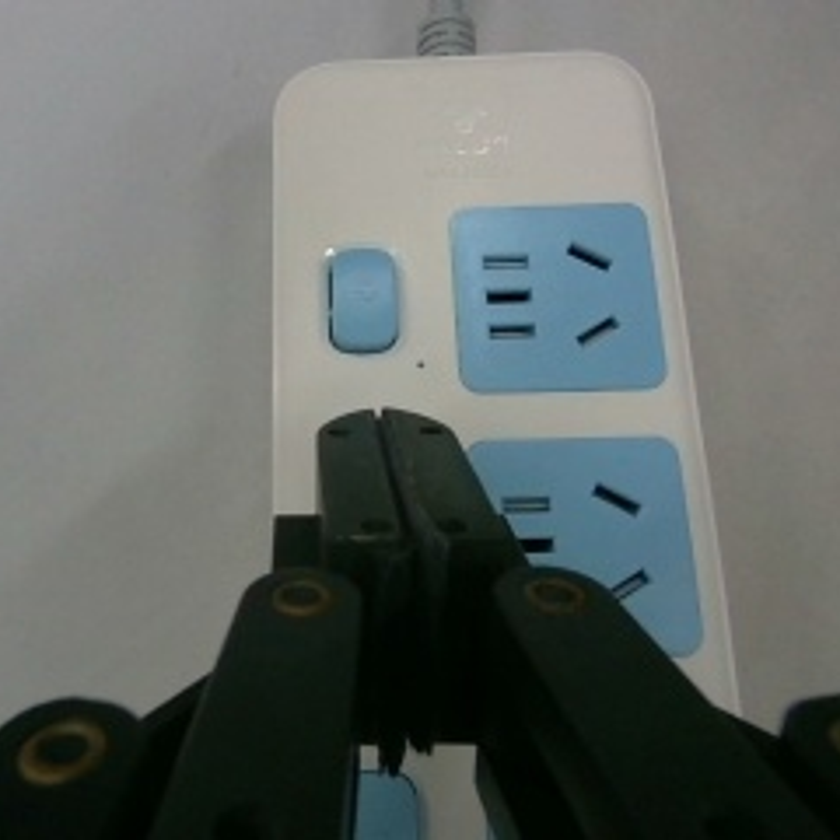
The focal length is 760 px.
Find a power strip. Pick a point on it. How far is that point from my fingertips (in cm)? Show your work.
Where the fingertips would meet: at (387, 463), depth ≈ 11.2 cm
Power strip: at (481, 306), depth ≈ 12.8 cm
Ahead = object depth - fingertip depth = 12.8 - 11.2 = 1.6 cm
Right of the fingertips ≈ 1.7 cm
Down from the fingertips ≈ -2.6 cm
Total distance = √(ahead² + right² + down²) = √(1.6² + 1.7² + (-2.6)²) = 3.5 cm
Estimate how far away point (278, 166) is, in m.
0.139
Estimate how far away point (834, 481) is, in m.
0.144
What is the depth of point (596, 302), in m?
0.126
